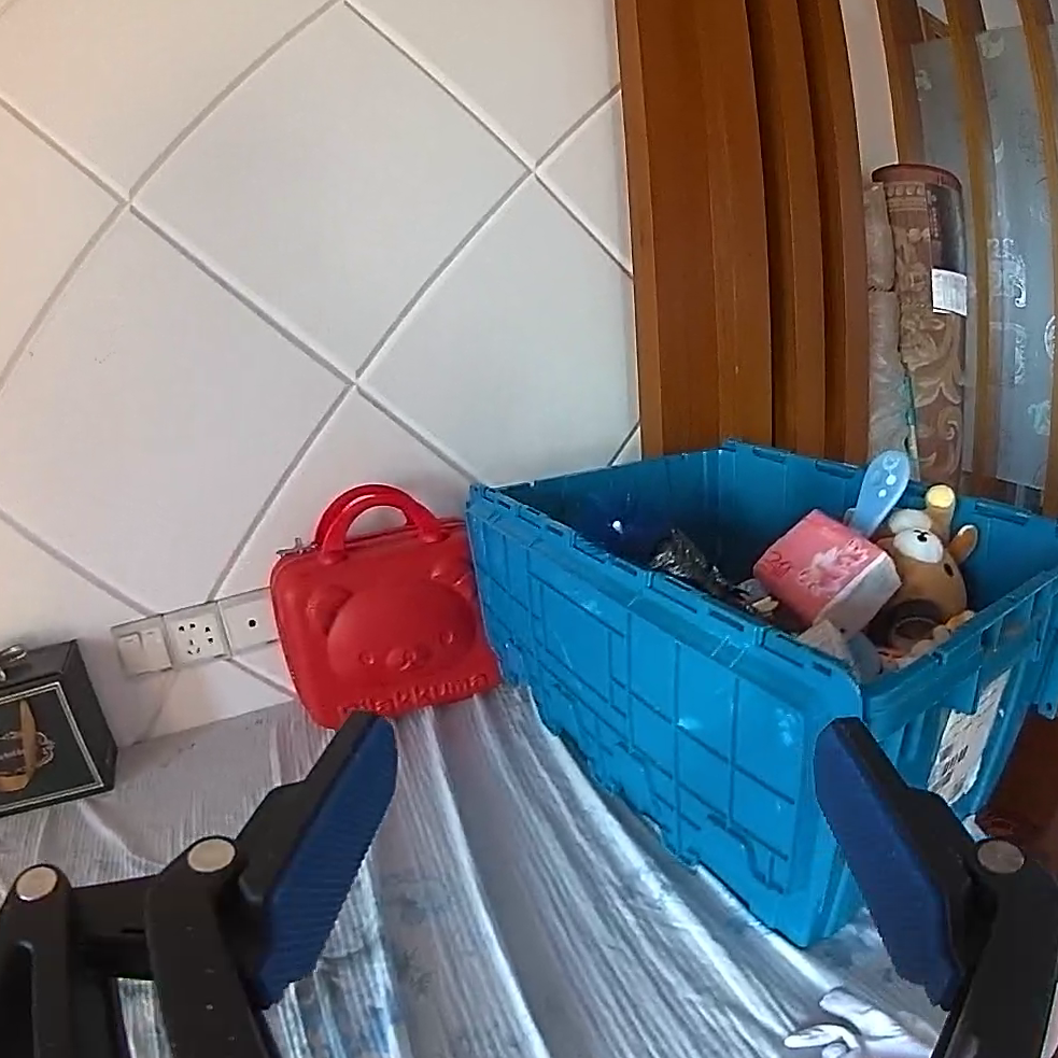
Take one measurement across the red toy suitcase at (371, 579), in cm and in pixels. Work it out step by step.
Physical span ~ 29.1 cm
Endpoints: (350, 491), (403, 712)
Apparent span = sqrt((403 - 350)**2 + (712 - 491)**2) = 227 px
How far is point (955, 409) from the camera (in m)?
1.255
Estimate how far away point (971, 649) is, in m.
0.374
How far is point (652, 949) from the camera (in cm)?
47.6
